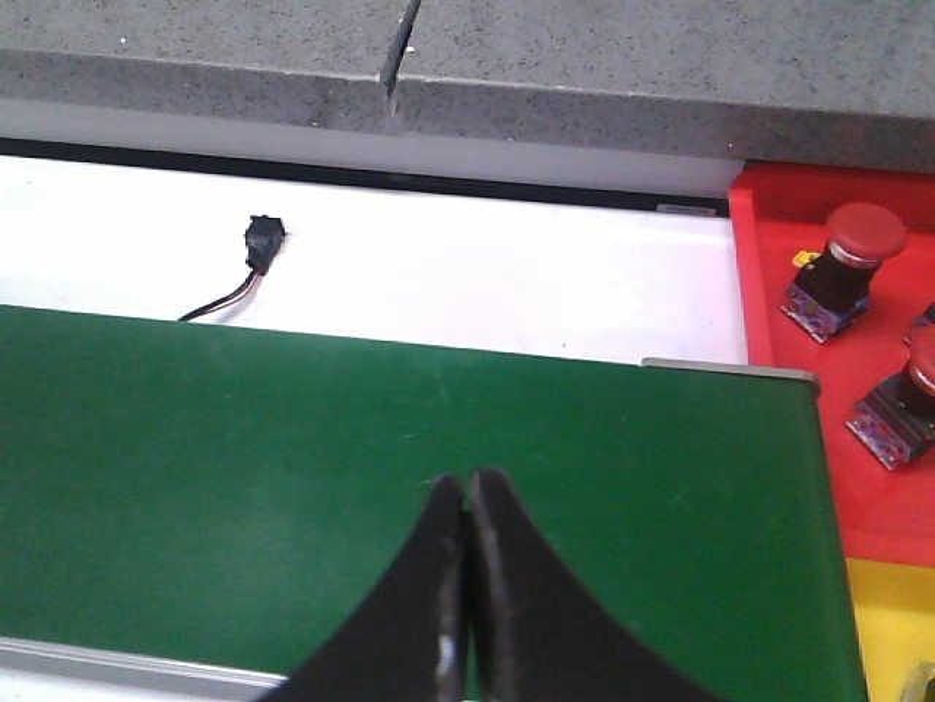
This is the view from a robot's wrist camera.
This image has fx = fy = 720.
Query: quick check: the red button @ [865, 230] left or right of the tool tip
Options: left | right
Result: right
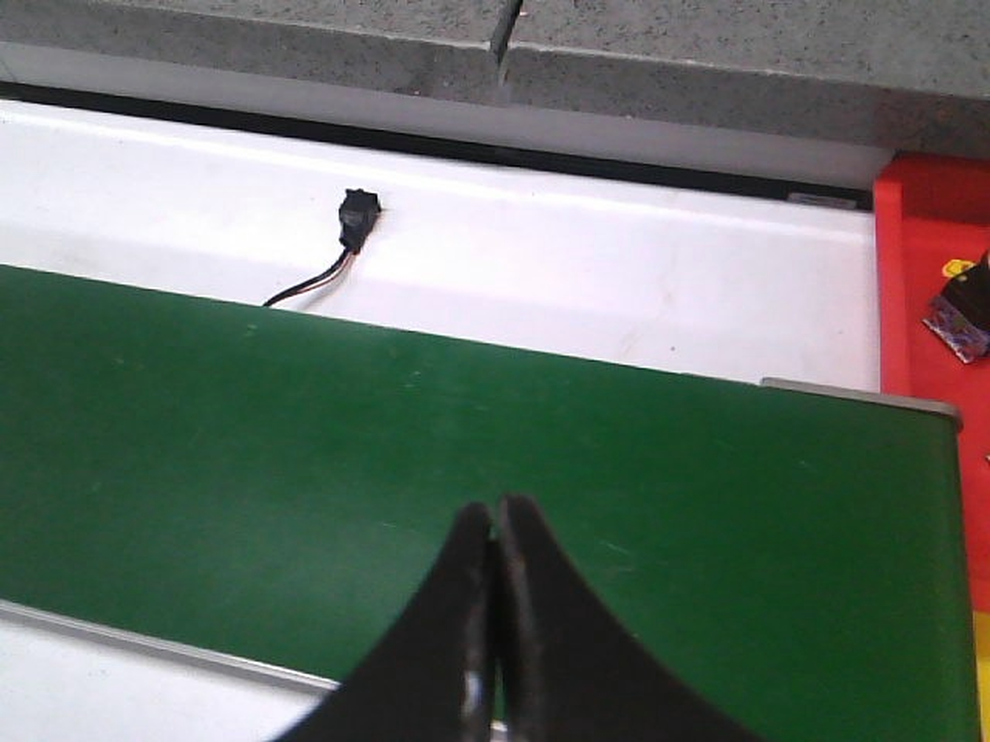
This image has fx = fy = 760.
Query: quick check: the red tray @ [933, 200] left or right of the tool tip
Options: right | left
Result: right
